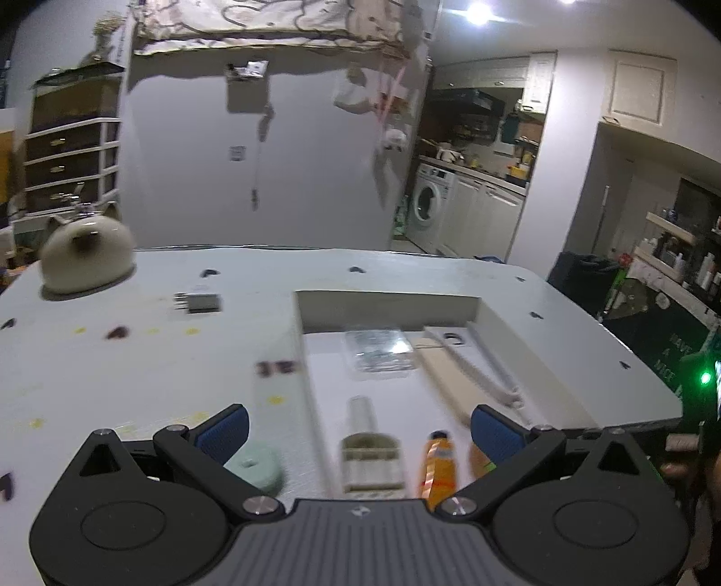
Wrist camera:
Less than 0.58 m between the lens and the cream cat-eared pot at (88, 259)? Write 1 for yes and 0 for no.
1

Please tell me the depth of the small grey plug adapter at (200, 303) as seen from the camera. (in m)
0.398

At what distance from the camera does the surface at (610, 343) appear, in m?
0.550

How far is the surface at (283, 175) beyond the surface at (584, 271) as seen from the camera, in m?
0.380

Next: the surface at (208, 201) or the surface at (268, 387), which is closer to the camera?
surface at (268, 387)

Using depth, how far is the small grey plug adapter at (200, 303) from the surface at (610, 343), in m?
0.738

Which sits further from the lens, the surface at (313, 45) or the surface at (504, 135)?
surface at (504, 135)

